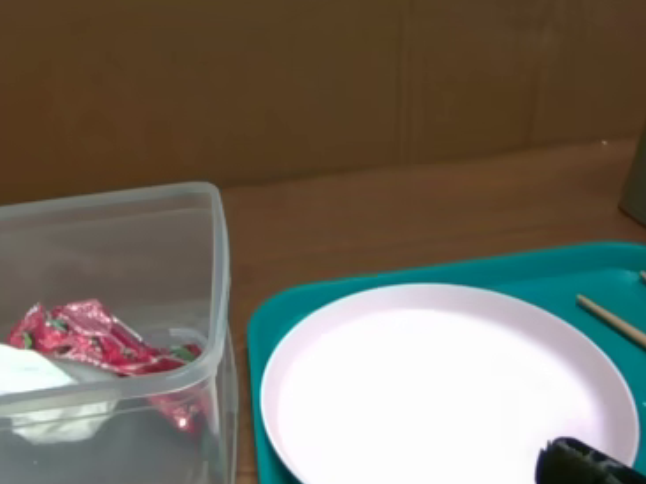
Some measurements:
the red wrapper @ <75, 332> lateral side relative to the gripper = left
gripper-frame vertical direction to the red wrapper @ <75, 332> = down
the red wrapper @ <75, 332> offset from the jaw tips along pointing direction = 0.220 m
